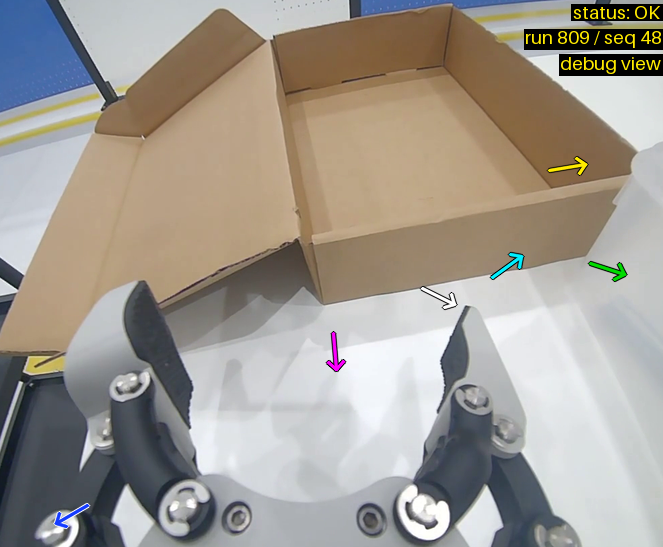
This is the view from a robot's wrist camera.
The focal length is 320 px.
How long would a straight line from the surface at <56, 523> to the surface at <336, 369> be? ~0.165 m
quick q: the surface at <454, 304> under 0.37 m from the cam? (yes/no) yes
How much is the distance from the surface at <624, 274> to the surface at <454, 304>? That's roughly 0.114 m.
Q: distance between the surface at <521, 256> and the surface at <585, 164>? I get 0.089 m.
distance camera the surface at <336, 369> The depth is 0.209 m.
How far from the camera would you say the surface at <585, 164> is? It's about 0.257 m away.
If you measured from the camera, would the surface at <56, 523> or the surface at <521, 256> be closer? Closer: the surface at <56, 523>
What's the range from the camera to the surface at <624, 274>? About 0.236 m.
